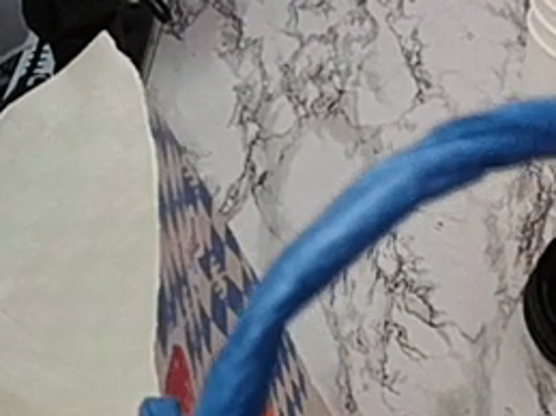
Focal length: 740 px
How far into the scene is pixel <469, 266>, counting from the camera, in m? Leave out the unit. 0.503
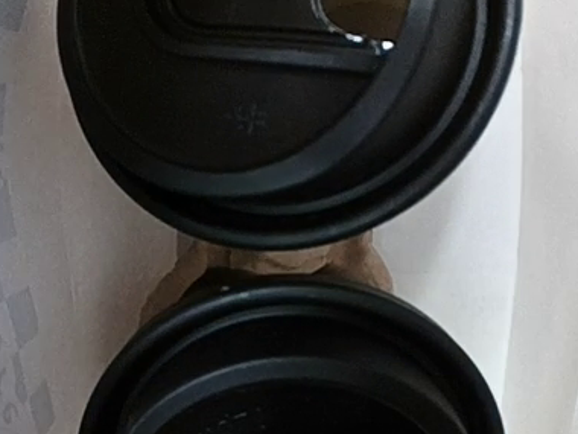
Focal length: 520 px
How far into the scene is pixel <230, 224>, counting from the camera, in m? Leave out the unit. 0.090
